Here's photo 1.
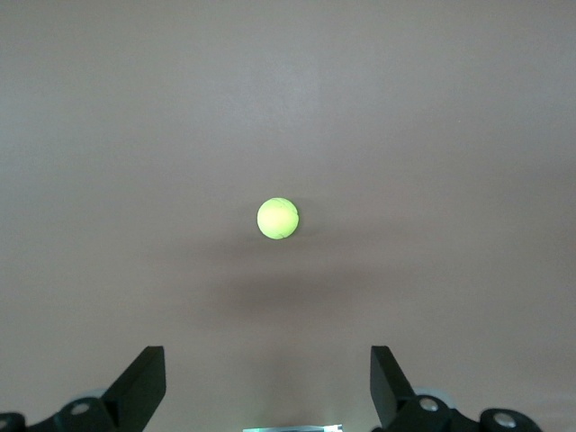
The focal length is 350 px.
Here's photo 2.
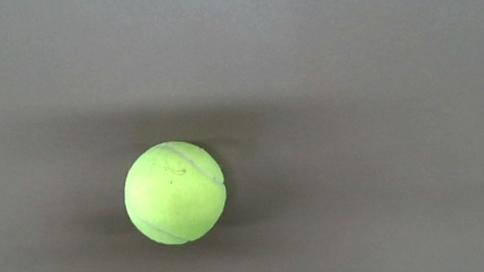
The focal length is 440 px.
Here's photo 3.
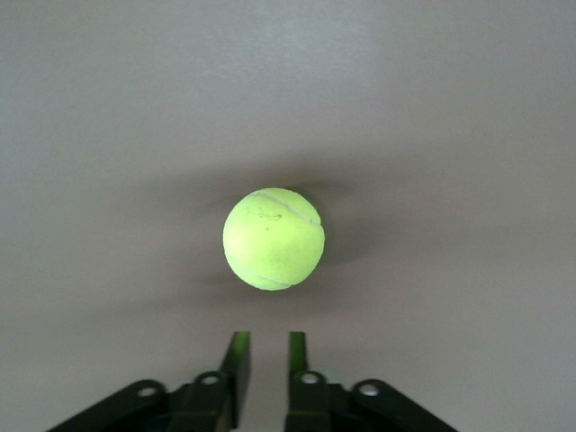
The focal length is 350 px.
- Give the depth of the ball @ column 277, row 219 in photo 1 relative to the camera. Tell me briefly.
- The ball @ column 277, row 219 in photo 1 has a depth from the camera of 0.538 meters.
